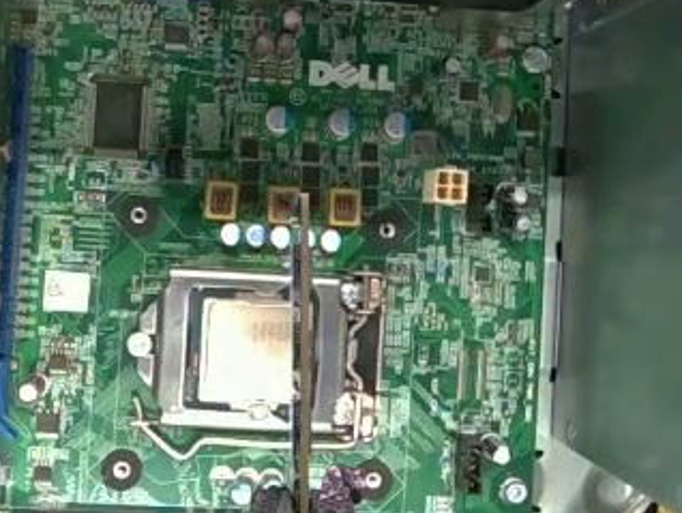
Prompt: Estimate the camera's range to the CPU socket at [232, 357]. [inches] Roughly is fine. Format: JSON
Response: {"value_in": 10}

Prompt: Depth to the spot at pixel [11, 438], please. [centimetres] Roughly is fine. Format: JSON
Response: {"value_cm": 24}

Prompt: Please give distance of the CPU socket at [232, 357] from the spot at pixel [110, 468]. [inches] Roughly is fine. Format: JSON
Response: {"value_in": 2}

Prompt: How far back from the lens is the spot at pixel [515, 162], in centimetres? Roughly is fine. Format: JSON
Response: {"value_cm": 27}

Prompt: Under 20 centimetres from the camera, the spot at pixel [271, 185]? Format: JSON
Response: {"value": false}

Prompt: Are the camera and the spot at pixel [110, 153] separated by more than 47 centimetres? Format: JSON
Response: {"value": false}

